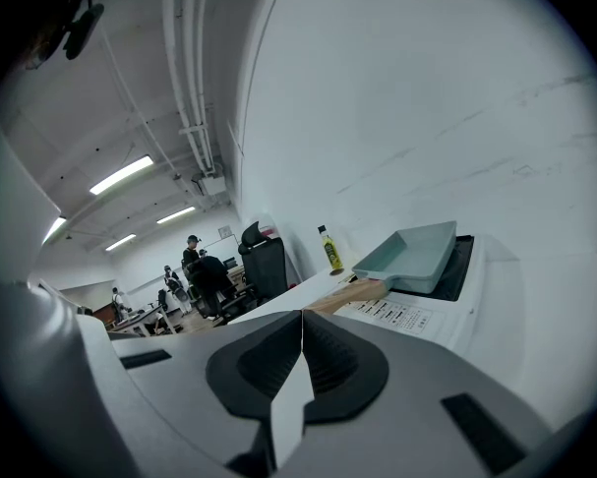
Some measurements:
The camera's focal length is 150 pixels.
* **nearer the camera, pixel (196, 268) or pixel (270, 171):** pixel (270, 171)
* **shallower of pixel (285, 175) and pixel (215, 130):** pixel (285, 175)
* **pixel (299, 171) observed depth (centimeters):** 79.8
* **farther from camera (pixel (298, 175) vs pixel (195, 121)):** pixel (195, 121)
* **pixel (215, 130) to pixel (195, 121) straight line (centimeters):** 148.6
